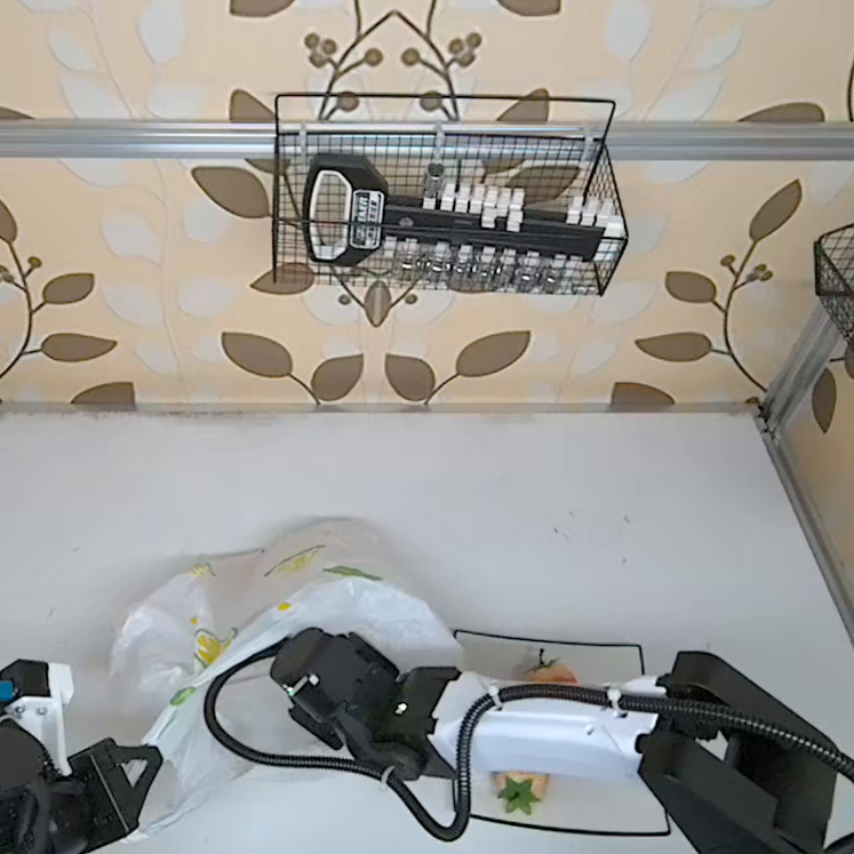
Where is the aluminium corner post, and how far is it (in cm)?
(808, 358), 117.2 cm
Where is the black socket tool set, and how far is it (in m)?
(350, 218), 0.863 m
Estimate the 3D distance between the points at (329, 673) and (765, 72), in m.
0.781
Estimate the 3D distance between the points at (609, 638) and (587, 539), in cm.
15.3
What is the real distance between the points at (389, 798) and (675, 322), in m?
0.804
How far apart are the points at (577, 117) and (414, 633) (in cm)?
59.1
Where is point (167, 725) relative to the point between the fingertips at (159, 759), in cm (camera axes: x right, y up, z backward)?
0.4, 2.5, -1.2
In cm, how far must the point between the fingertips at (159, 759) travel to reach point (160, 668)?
11.8
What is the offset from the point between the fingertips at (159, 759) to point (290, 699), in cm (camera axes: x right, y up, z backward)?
10.8, 5.1, 0.3
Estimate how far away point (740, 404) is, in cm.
125.4
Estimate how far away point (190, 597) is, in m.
0.874
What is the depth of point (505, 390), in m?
1.243
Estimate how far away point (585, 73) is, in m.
0.892
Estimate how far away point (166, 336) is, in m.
1.171
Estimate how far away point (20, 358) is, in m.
1.211
